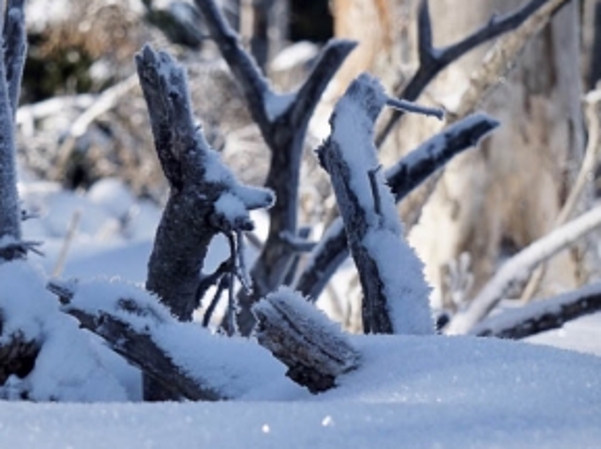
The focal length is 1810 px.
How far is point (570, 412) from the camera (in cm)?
209.8
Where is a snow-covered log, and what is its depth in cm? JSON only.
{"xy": [190, 188], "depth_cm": 248.2}
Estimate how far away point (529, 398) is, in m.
2.131
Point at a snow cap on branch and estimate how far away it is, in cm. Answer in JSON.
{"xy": [375, 217], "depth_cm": 260.1}
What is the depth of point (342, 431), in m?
2.009
